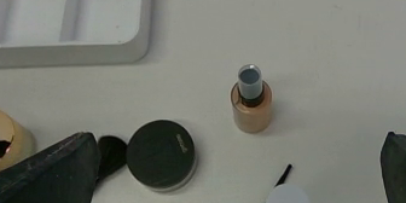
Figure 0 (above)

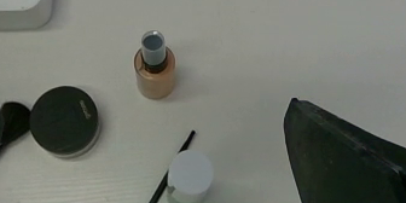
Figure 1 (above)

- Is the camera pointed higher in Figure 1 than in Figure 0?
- no
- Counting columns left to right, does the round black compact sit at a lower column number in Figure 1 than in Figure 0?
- yes
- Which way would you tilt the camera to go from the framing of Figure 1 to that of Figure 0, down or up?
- up
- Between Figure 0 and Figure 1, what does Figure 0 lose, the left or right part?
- right
